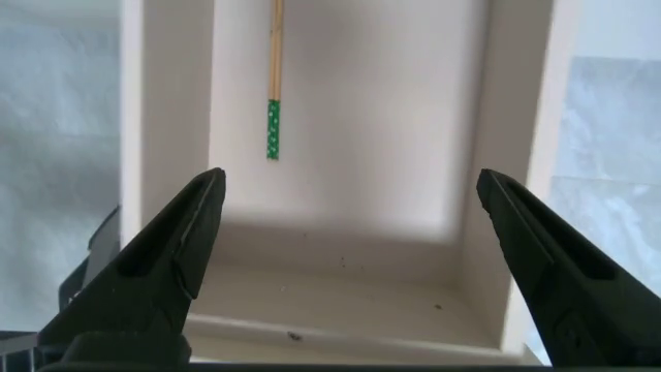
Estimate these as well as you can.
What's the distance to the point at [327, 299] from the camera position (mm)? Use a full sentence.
The camera is separated from the point at [327, 299] by 358 millimeters.
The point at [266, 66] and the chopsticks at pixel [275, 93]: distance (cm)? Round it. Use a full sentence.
distance from the point at [266, 66] to the chopsticks at pixel [275, 93] is roughly 4 centimeters
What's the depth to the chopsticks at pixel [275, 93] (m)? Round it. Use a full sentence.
In camera coordinates, the chopsticks at pixel [275, 93] has a depth of 0.42 meters.
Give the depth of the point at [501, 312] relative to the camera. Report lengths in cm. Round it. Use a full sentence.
From the viewpoint of this photo, the point at [501, 312] is 29 centimeters away.
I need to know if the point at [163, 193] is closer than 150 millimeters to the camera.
No
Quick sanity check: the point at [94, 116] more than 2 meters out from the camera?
No
